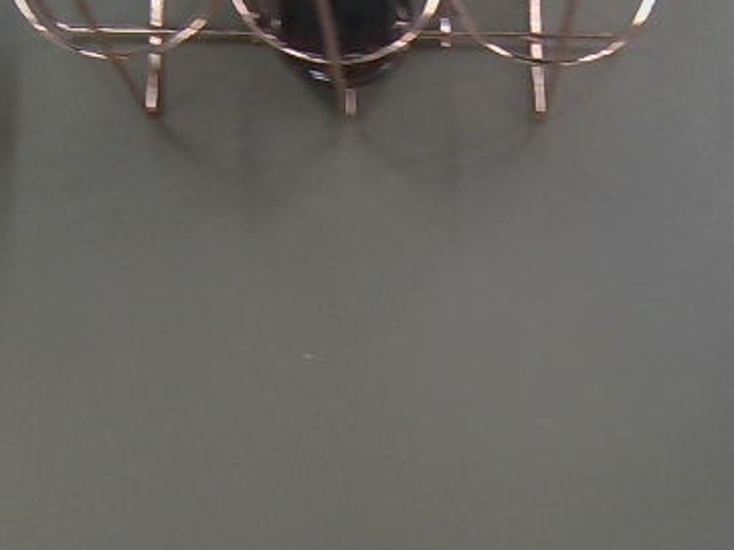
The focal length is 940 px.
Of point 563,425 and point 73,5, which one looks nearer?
point 563,425

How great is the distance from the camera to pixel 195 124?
431mm

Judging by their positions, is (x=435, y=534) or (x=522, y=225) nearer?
(x=435, y=534)

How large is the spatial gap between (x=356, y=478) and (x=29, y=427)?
0.442 ft

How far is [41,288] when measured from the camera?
1.345 feet

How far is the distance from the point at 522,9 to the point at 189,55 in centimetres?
15.4

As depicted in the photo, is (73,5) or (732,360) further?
(73,5)

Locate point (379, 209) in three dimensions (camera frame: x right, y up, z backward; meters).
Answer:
(0.006, 0.029, -0.423)

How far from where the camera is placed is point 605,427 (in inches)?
15.76

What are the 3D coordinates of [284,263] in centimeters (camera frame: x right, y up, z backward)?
(-3.6, 0.5, -41.5)

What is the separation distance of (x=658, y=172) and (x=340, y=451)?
0.194 metres

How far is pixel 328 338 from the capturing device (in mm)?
408

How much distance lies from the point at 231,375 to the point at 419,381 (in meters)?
0.080

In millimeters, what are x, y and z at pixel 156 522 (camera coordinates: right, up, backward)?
(-85, -101, -386)

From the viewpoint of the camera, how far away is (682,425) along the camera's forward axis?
0.401 m

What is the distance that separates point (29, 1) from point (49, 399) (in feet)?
0.582

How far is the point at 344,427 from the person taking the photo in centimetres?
39.8

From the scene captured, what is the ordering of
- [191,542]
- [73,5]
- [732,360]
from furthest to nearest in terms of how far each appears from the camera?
[73,5] > [732,360] > [191,542]

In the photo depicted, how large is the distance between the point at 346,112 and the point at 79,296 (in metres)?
0.140

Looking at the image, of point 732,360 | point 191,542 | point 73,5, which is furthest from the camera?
point 73,5

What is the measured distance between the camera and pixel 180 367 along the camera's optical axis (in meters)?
0.403

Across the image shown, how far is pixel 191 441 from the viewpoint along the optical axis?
1.295 feet

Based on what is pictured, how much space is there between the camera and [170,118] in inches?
16.97
